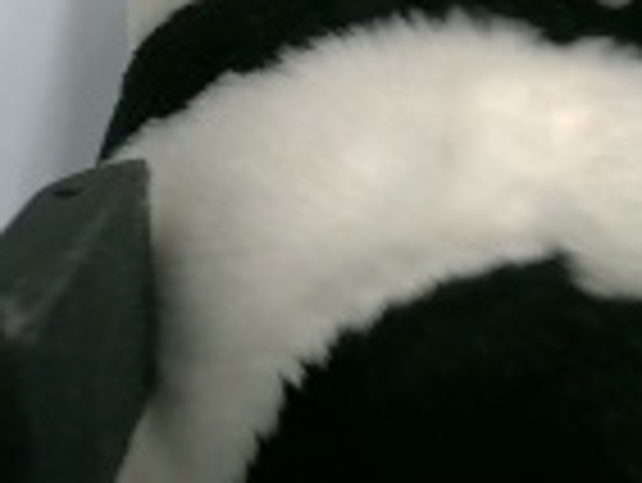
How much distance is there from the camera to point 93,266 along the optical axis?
82mm

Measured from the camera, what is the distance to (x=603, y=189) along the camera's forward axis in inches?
3.48

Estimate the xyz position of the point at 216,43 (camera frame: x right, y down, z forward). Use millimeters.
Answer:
(-12, -23, 112)

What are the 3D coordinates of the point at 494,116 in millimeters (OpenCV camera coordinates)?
(16, -12, 91)

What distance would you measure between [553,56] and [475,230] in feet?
0.066

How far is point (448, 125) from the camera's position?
3.58 inches

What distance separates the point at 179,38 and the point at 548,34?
4.6cm

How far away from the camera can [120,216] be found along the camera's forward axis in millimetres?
90

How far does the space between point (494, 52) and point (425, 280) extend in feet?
0.080

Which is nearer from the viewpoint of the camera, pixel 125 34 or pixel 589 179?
pixel 589 179

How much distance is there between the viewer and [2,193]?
222 millimetres

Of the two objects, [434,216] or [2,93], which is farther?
[2,93]

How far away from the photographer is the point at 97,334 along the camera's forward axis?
0.273ft

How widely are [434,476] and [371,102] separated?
3.5 cm

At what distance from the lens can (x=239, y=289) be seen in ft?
0.302

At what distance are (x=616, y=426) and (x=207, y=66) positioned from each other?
0.192 feet

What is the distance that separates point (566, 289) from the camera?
0.084 meters

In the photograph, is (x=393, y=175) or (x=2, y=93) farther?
(x=2, y=93)

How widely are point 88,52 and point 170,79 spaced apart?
12.5 cm

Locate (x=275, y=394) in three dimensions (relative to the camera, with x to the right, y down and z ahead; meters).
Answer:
(-0.004, 0.013, 0.088)

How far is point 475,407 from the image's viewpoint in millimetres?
80
